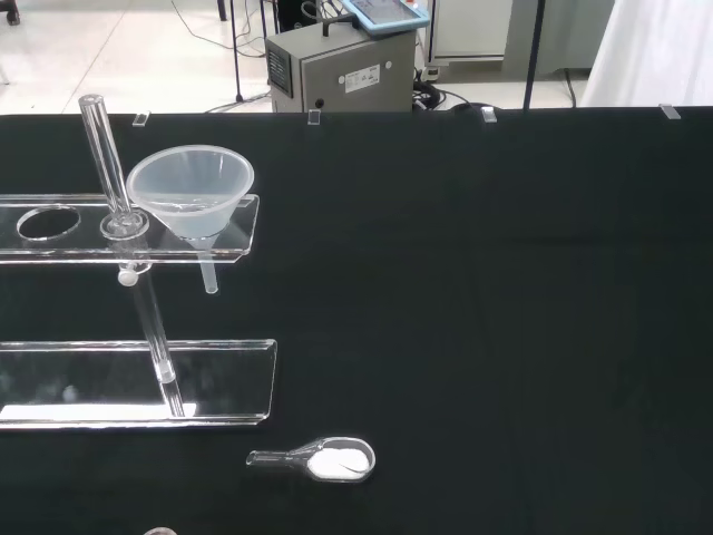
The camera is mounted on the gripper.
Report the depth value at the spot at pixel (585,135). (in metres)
It's about 1.004 m away.
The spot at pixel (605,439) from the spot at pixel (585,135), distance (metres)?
The distance is about 0.547 m.
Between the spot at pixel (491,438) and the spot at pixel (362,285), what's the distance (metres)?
They're about 0.229 m apart.
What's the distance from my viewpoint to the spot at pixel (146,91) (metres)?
2.394 m.
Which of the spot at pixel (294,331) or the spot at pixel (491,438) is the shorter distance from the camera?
The nearer one is the spot at pixel (491,438).
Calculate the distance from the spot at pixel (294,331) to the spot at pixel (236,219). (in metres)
That's roughly 0.201 m.
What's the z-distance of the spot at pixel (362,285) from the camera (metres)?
It's about 0.747 m away.
